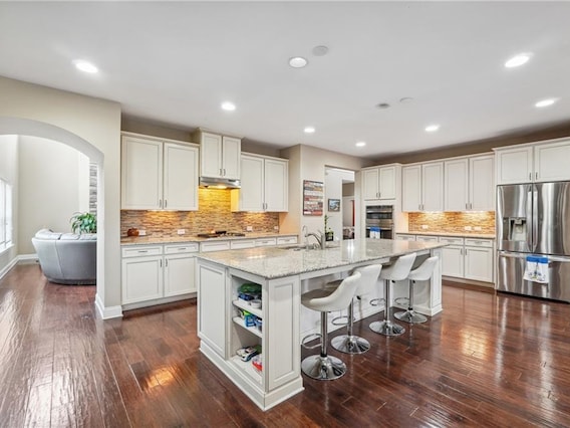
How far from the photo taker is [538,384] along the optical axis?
7.26 feet

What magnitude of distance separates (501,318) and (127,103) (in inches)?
220

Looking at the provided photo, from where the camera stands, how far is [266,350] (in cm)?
201

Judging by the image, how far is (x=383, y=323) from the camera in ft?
10.8

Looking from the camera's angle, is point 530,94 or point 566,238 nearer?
point 530,94

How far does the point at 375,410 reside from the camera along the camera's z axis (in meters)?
1.95

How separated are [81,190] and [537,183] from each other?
428 inches

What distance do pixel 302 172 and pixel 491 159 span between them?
3498 mm

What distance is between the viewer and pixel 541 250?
14.5 feet

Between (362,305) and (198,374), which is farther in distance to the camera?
(362,305)

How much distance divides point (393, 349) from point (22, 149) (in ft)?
33.3

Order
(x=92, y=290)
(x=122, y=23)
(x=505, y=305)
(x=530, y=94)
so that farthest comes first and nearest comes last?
(x=92, y=290), (x=505, y=305), (x=530, y=94), (x=122, y=23)

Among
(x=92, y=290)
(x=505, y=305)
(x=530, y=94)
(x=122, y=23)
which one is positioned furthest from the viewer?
(x=92, y=290)

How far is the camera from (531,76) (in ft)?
9.46

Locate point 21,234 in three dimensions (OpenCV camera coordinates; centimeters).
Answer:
(-706, 55, 773)

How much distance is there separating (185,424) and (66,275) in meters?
4.92

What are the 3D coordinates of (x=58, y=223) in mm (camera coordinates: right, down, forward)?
(-6479, 272, 8246)

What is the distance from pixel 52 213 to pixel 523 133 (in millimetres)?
11354

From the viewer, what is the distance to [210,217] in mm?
5350

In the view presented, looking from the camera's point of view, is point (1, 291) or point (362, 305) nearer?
point (362, 305)

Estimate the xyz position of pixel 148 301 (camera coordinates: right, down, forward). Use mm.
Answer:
(-1964, 1260, 4112)

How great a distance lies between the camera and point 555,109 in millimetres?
3791

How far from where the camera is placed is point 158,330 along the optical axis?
10.9 feet
